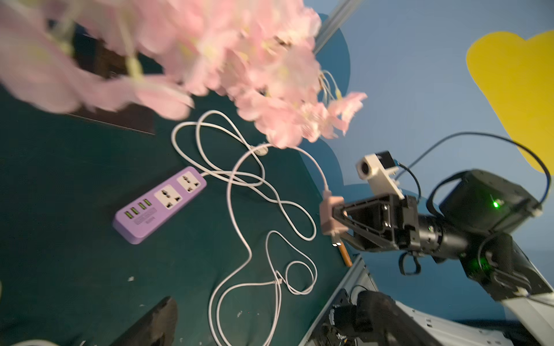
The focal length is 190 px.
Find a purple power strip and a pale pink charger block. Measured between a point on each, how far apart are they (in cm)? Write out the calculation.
Purple power strip: at (162, 206), depth ≈ 31.3 cm
Pale pink charger block: at (331, 216), depth ≈ 26.8 cm
Difference in the image plane ≈ 26.0 cm
Depth difference = 31.3 - 26.8 = 4.5 cm
Straight-line distance = sqrt(difference in the image plane^2 + depth difference^2) = sqrt(26.0^2 + 4.5^2) = 26.4 cm
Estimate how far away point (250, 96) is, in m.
0.137
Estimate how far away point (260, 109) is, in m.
0.146
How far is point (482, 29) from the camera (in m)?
0.474
